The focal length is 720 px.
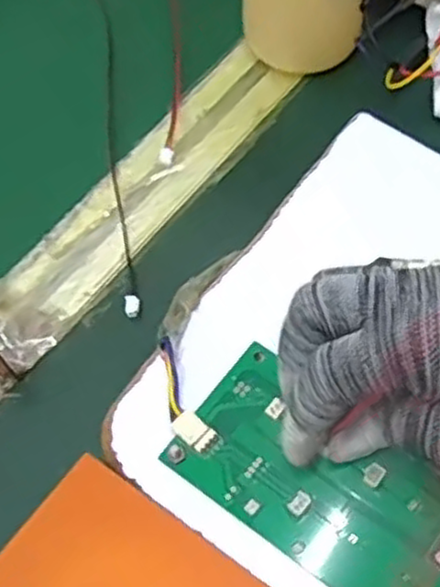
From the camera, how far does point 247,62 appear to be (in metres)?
0.418

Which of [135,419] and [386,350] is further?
[135,419]

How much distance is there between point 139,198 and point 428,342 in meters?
0.195

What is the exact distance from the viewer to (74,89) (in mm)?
554

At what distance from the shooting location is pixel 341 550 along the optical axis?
26.8 centimetres

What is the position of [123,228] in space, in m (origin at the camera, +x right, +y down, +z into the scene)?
(-0.046, -0.030, 0.371)

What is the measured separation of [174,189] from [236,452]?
0.149m

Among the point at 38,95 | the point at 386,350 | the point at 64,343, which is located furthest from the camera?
the point at 38,95

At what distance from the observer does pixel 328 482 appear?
0.917ft

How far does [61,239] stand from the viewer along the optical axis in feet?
1.219

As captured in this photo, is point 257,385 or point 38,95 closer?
point 257,385

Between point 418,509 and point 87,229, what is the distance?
0.689 feet

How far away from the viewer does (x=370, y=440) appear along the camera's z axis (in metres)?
0.267

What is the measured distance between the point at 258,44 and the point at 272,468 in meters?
0.236

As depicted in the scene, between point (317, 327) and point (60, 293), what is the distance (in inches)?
5.71

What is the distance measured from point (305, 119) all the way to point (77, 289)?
14.9 centimetres

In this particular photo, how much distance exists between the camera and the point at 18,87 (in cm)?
54.9

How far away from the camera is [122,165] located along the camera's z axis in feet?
1.282

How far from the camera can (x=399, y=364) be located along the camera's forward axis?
233 millimetres

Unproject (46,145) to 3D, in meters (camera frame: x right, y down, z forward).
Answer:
(-0.123, -0.103, 0.559)

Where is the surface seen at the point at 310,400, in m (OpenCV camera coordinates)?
(0.032, 0.038, 0.249)

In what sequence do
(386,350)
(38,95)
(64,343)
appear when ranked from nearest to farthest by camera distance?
(386,350) → (64,343) → (38,95)
